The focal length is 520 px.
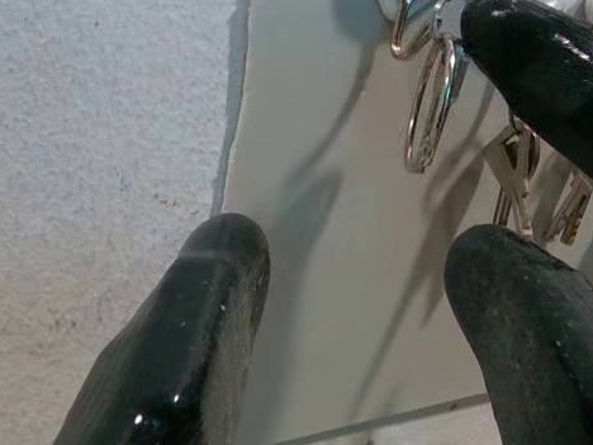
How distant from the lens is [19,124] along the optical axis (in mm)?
138

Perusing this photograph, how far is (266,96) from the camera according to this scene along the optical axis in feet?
0.533

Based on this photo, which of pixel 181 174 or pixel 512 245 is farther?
pixel 181 174

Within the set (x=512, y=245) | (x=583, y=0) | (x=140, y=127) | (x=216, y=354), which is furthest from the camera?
(x=583, y=0)

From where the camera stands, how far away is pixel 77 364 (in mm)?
172

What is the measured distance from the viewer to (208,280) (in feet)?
0.239

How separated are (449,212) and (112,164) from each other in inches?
5.32

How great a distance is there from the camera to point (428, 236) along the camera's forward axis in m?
0.215

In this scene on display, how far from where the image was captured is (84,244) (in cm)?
15.8

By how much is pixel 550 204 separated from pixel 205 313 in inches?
8.75

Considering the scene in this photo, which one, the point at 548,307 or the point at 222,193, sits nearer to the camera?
the point at 548,307

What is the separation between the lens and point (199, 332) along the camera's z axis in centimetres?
6.4

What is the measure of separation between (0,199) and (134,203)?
0.116 ft

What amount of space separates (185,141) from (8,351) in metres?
0.083

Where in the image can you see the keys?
(430, 104)

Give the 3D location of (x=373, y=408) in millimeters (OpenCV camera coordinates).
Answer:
(37, 89, 246)

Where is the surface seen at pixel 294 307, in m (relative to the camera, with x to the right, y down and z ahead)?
(0.000, 0.033, 0.199)

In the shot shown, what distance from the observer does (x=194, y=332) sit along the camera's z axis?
6.4cm
